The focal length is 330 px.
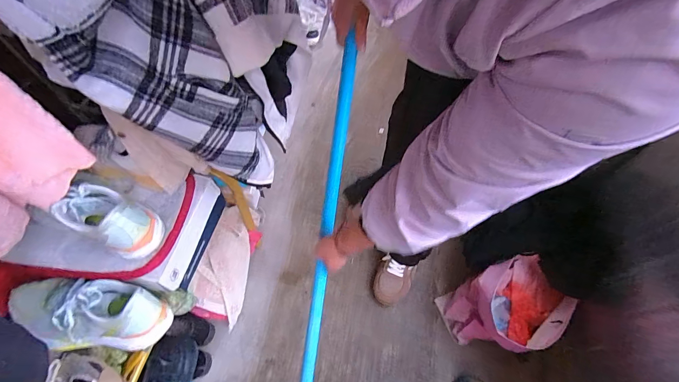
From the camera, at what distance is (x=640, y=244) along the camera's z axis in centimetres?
69.7

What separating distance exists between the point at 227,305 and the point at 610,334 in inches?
33.68

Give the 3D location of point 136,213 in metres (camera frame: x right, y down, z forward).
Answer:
(-0.316, 0.036, 0.507)

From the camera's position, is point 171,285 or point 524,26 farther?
point 171,285

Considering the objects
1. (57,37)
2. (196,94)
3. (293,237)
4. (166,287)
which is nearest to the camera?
(57,37)

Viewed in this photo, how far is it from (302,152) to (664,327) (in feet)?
3.19

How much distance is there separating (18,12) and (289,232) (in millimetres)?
753

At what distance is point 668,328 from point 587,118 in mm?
704

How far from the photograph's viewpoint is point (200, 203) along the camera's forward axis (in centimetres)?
63.6

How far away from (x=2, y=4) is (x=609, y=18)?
433 millimetres

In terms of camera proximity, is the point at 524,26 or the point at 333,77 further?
the point at 333,77

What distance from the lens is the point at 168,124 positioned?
427 mm

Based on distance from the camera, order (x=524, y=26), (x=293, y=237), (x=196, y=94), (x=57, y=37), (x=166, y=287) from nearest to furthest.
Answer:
(x=524, y=26)
(x=57, y=37)
(x=196, y=94)
(x=166, y=287)
(x=293, y=237)

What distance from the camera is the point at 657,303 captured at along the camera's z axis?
62.7 centimetres

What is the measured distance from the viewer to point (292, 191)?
3.403ft

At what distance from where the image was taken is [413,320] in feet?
2.80

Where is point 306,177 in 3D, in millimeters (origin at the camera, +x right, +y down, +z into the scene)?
(-107, -45, 1063)

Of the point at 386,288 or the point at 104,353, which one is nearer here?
the point at 104,353

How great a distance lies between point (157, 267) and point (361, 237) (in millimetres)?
359

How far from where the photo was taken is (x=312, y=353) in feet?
2.02

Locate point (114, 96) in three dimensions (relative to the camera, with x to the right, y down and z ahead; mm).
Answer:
(-261, -110, 378)

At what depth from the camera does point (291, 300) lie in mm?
876

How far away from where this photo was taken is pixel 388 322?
0.85 metres
